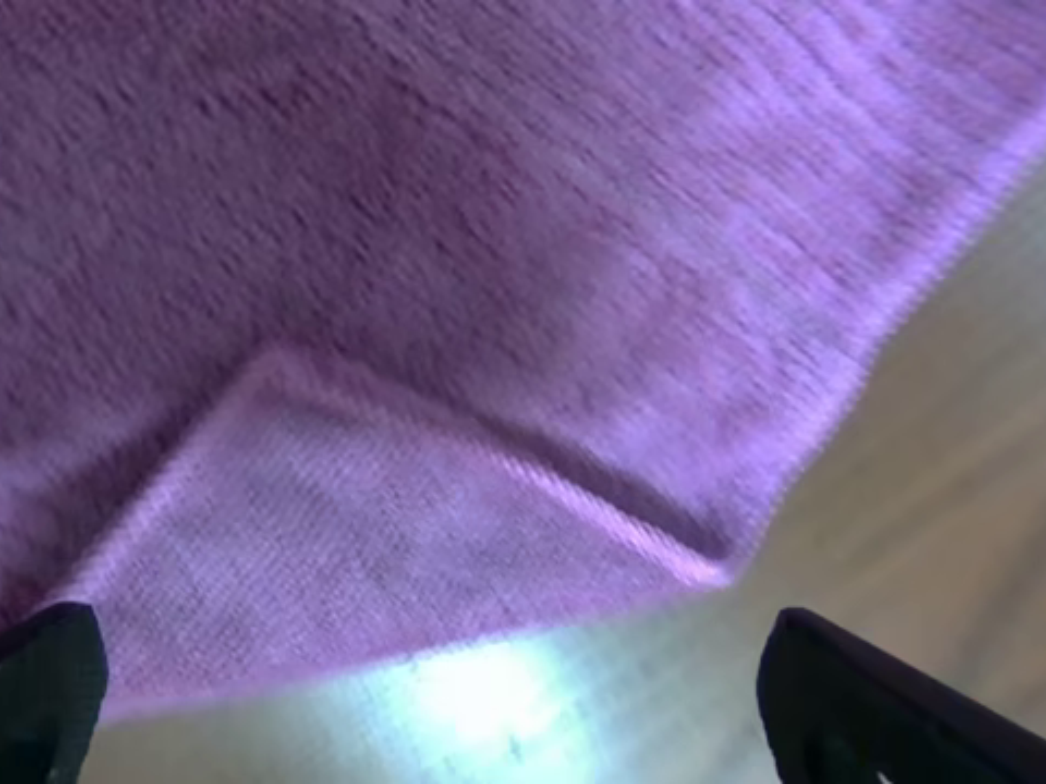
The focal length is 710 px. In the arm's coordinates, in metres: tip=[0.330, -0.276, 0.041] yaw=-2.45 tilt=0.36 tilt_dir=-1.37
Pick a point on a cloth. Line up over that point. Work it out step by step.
Cloth: pixel (306, 327)
Where the gripper would land: (380, 529)
Offset right in the picture ≈ -0.014 m
Offset up in the picture ≈ 0.040 m
Picture right, in the arm's axes = (cos(yaw), sin(yaw)) = (cos(-2.45), sin(-2.45)) = (-0.770, -0.638)
Picture up, in the arm's axes = (-sin(yaw), cos(yaw)) = (0.638, -0.770)
Move = offset right × picture right + offset up × picture up = -0.014 × (-0.770, -0.638) + 0.040 × (0.638, -0.770) = (0.036, -0.022) m
New position = tip + move = (0.330, -0.276) + (0.036, -0.022) = (0.366, -0.298) m
Length of the move = √(0.036² + (-0.022)²) = 0.042 m
Already lined up (within 0.02 m)? 0.042 ≥ 0.02, so no
